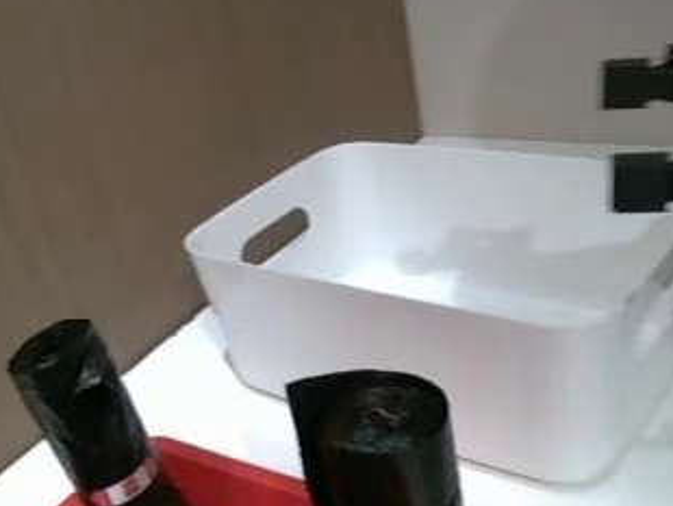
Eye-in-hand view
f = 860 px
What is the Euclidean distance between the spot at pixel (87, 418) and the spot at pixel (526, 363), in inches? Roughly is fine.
Approximately 9 in
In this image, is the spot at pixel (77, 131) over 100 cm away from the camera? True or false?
False
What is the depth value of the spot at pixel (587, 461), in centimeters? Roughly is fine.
Approximately 47 cm
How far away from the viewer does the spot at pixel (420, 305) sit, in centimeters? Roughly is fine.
Approximately 46 cm
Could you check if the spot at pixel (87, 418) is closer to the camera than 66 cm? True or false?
True
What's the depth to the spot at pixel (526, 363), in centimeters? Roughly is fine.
Approximately 44 cm
